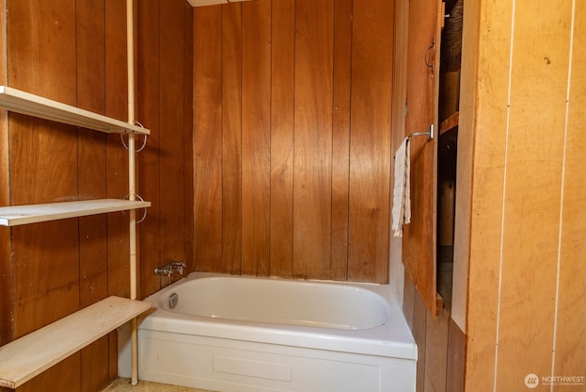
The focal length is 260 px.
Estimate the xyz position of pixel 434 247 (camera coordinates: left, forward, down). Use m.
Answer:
(-0.40, 0.73, 0.14)

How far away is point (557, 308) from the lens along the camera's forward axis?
59 cm

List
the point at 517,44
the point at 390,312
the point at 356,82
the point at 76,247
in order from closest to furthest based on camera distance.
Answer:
the point at 517,44, the point at 76,247, the point at 390,312, the point at 356,82

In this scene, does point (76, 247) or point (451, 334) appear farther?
point (76, 247)

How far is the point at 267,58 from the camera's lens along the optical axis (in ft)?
6.02

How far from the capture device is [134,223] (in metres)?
1.37

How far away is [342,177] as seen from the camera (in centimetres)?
179

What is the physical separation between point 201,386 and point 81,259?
0.83m

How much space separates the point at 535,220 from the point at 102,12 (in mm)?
1838

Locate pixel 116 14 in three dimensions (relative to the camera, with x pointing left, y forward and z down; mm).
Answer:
(885, 1312, -907)

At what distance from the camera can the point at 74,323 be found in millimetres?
1043

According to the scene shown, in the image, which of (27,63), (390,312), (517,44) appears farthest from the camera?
(390,312)

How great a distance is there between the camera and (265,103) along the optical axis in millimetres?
1854

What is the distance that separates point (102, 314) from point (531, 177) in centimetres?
157

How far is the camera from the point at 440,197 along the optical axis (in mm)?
913

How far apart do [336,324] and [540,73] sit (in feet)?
5.29

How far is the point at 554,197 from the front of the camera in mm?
583

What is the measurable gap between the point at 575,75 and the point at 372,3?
1.49 metres

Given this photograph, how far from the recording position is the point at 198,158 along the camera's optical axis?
199 cm

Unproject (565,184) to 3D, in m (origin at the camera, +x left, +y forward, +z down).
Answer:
(-0.61, 0.58, -0.03)

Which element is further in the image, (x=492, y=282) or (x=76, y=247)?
(x=76, y=247)

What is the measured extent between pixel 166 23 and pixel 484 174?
196 cm

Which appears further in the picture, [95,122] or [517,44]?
[95,122]
